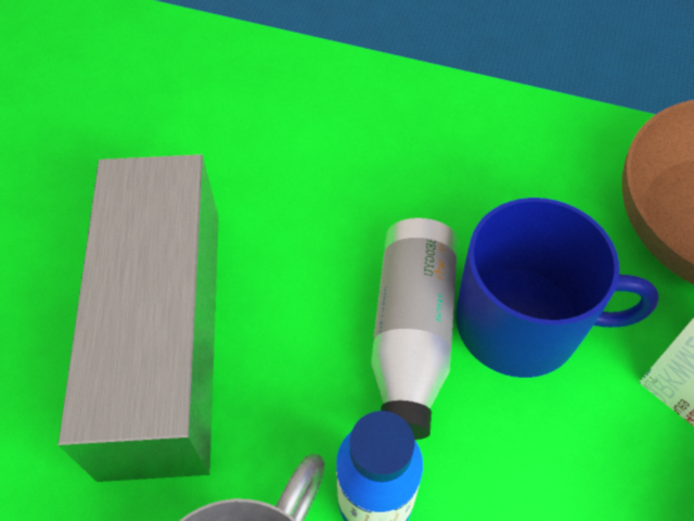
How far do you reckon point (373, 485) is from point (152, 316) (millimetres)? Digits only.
158
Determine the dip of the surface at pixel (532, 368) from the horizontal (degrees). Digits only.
87
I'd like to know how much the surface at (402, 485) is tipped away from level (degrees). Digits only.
68
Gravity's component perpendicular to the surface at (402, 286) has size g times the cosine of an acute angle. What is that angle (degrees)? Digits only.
24
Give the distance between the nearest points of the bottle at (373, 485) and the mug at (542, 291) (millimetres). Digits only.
87
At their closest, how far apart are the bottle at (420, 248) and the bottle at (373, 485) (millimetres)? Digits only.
13
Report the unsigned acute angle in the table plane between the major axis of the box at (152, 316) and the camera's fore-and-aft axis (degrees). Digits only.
3
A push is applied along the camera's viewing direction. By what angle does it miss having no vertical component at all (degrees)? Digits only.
59
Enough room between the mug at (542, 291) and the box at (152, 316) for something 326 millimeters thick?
no
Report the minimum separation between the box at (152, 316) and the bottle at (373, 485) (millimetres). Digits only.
77
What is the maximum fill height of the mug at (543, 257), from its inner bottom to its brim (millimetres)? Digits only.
76
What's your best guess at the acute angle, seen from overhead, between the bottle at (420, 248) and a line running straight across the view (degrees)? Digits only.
83
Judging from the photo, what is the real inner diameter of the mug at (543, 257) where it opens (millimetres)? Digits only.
80
